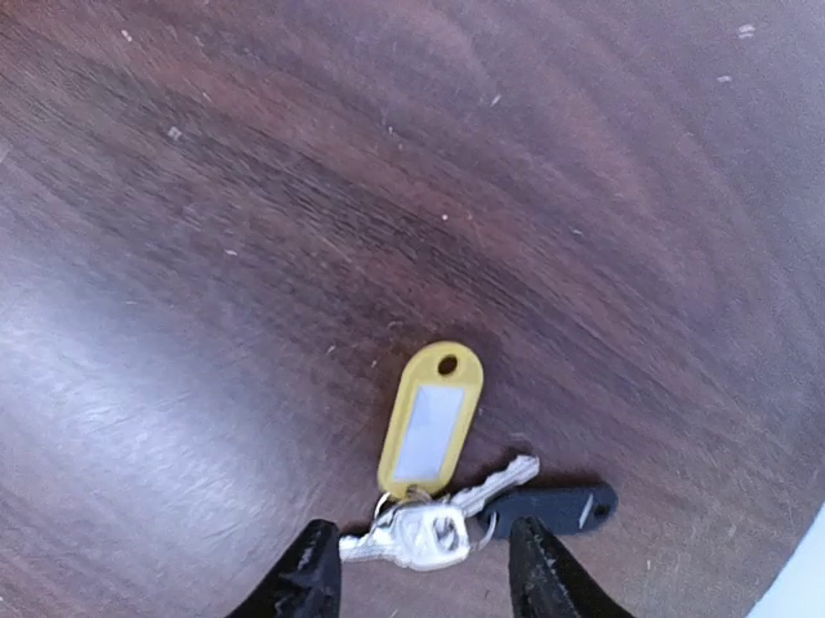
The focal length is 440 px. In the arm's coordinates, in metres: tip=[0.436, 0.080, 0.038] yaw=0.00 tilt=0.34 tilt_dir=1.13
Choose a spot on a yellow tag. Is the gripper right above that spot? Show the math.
Yellow tag: pixel (432, 417)
Spot straight below the gripper: (410, 486)
Offset right in the picture ≈ 0.006 m
Offset up in the picture ≈ 0.022 m
Picture right, in the arm's axes = (cos(yaw), sin(yaw)) = (cos(0.00), sin(0.00)) = (1.000, 0.000)
Picture up, in the arm's axes = (-sin(yaw), cos(yaw)) = (0.000, 1.000)
Move = offset right × picture right + offset up × picture up = 0.006 × (1.000, 0.000) + 0.022 × (0.000, 1.000) = (0.006, 0.022) m
Goal = tip + move = (0.436, 0.080) + (0.006, 0.022) = (0.442, 0.102) m
Length of the move = √(0.006² + 0.022²) = 0.023 m
Lined up (within 0.02 m)? 0.023 ≥ 0.02, so no
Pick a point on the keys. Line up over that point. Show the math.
Keys: pixel (426, 531)
Spot straight below the gripper: (410, 486)
Offset right in the picture ≈ 0.004 m
Offset up in the picture ≈ -0.015 m
Picture right, in the arm's axes = (cos(yaw), sin(yaw)) = (cos(0.00), sin(0.00)) = (1.000, 0.000)
Picture up, in the arm's axes = (-sin(yaw), cos(yaw)) = (0.000, 1.000)
Move = offset right × picture right + offset up × picture up = 0.004 × (1.000, 0.000) + (-0.015) × (0.000, 1.000) = (0.004, -0.015) m
Goal = tip + move = (0.436, 0.080) + (0.004, -0.015) = (0.440, 0.065) m
Length of the move = √(0.004² + (-0.015)²) = 0.016 m
Lined up before moving (within 0.02 m)? 0.016 < 0.02, so yes
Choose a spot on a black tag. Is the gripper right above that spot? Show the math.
Black tag: pixel (554, 506)
Spot straight below the gripper: (410, 486)
Offset right in the picture ≈ 0.046 m
Offset up in the picture ≈ -0.014 m
Picture right, in the arm's axes = (cos(yaw), sin(yaw)) = (cos(0.00), sin(0.00)) = (1.000, 0.000)
Picture up, in the arm's axes = (-sin(yaw), cos(yaw)) = (0.000, 1.000)
Move = offset right × picture right + offset up × picture up = 0.046 × (1.000, 0.000) + (-0.014) × (0.000, 1.000) = (0.046, -0.014) m
Goal = tip + move = (0.436, 0.080) + (0.046, -0.014) = (0.482, 0.066) m
Length of the move = √(0.046² + (-0.014)²) = 0.048 m
Lined up (within 0.02 m)? 0.048 ≥ 0.02, so no
